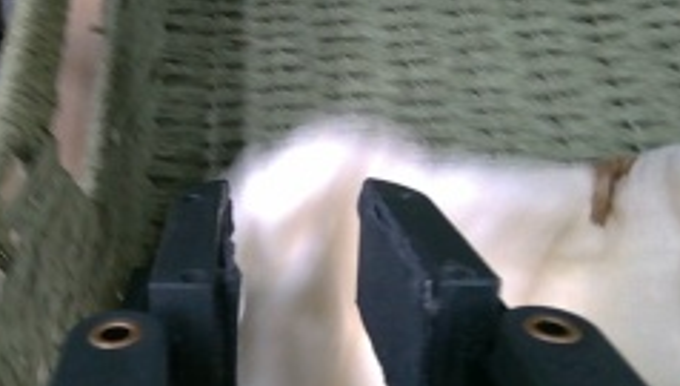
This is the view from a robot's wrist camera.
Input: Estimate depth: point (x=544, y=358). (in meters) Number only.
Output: 0.068
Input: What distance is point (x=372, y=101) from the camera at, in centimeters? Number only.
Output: 25.0
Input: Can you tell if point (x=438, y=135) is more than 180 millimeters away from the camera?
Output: Yes
